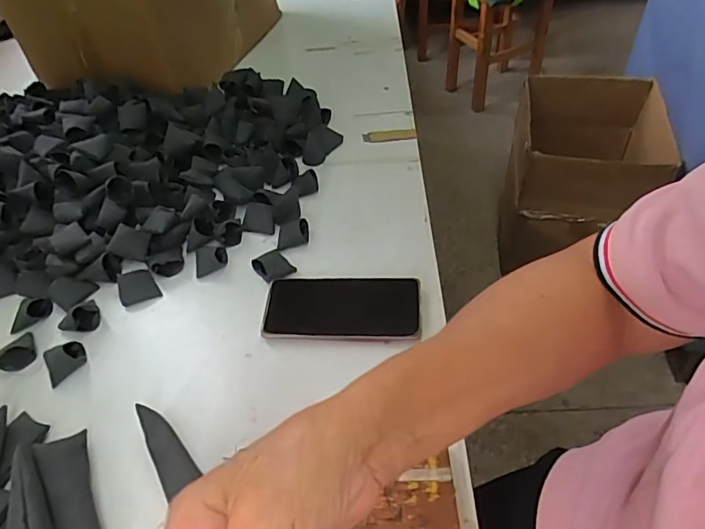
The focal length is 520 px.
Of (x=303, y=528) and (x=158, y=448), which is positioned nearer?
(x=303, y=528)

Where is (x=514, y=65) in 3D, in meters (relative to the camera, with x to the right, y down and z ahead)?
(0.713, -0.877, 2.286)

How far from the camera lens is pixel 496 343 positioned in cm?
27.5

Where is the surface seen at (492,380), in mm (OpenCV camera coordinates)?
(74, 61, 275)

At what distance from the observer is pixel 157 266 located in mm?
588

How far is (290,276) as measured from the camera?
58.1cm

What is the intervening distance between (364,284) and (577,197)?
2.976 feet

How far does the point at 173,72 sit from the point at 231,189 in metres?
0.357

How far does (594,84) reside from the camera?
1.352 meters

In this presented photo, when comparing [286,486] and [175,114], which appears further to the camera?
[175,114]

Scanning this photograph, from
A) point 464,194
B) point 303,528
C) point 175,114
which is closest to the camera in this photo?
point 303,528

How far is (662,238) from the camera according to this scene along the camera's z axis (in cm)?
27.2

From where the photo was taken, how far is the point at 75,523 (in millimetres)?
407

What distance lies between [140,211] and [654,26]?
1325mm

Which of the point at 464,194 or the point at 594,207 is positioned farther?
the point at 464,194

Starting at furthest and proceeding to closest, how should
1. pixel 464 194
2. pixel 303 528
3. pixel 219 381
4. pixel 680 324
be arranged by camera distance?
pixel 464 194 > pixel 219 381 > pixel 680 324 > pixel 303 528

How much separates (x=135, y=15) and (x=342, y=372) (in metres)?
0.639

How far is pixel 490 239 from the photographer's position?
170.6 centimetres

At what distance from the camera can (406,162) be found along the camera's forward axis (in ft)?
2.364

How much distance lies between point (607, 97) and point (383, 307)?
117.7 cm

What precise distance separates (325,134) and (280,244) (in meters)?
0.214

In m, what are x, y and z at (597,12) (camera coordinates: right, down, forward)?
(1.037, -1.063, 2.193)

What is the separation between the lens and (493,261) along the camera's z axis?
164.5 centimetres
